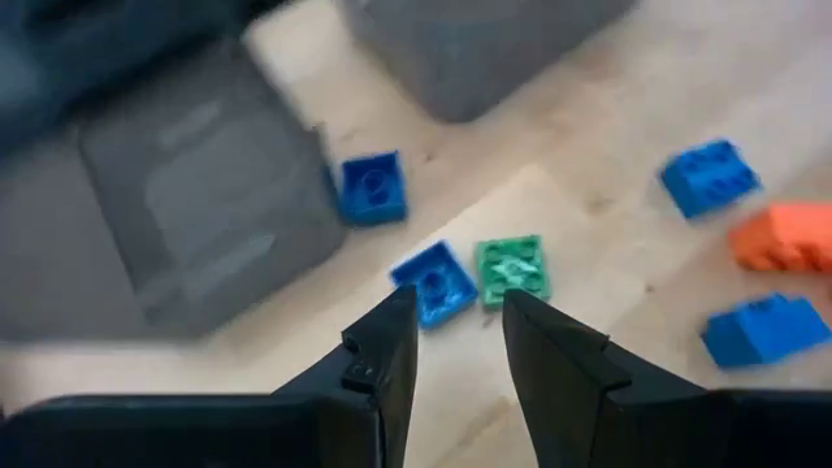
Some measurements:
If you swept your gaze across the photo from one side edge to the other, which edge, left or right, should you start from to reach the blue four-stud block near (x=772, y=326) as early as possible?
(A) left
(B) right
(B) right
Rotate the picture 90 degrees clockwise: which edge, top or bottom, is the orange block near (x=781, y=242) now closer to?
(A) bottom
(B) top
(A) bottom
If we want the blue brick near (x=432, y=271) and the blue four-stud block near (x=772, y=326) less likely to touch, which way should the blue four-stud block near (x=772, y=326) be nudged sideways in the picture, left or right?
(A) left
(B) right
(B) right
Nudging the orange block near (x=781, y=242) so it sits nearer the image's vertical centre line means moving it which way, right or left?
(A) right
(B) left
(B) left
